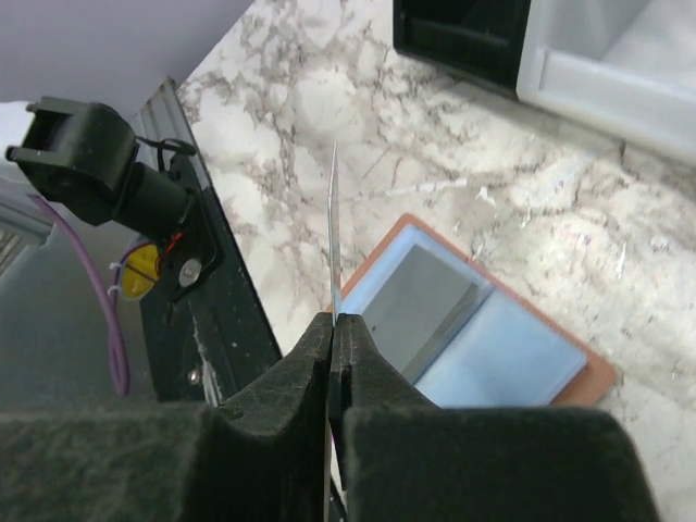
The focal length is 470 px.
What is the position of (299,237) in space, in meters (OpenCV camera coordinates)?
(-0.038, -0.018, 0.375)

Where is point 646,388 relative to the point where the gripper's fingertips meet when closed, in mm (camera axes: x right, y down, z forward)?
(133, 36, 50)

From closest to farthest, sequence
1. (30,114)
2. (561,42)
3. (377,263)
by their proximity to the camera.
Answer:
(561,42) → (377,263) → (30,114)

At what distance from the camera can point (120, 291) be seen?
20.03 inches

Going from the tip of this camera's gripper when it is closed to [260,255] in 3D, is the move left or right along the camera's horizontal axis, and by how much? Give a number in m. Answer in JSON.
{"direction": "left", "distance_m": 0.070}

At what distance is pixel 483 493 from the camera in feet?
0.097

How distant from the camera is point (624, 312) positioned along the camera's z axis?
0.709 ft

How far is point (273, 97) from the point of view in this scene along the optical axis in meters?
0.484

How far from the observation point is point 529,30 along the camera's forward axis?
0.244 metres

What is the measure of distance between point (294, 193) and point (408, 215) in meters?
0.130

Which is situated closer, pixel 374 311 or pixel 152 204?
pixel 374 311

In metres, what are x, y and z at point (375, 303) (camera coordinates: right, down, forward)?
(0.017, 0.027, 0.291)

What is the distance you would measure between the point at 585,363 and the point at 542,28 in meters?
0.169

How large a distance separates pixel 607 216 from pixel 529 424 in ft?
0.791

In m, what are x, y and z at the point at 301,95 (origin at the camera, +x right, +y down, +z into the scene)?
(-0.044, -0.159, 0.454)

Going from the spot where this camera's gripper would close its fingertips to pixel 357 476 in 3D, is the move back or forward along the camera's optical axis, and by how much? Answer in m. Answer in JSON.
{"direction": "back", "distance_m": 0.119}

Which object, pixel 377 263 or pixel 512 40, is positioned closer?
pixel 512 40

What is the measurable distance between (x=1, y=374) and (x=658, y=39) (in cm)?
77.1

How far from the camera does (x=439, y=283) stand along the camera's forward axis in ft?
0.881

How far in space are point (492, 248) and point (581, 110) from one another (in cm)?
8.6

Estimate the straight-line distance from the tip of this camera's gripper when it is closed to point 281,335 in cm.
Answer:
20.4

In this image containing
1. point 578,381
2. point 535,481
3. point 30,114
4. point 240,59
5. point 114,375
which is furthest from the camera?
point 240,59

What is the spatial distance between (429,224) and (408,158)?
2.39 inches

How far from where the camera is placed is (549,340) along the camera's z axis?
225mm

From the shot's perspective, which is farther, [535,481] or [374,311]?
[374,311]

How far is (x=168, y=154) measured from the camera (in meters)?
0.570

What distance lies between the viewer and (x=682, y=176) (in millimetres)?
224
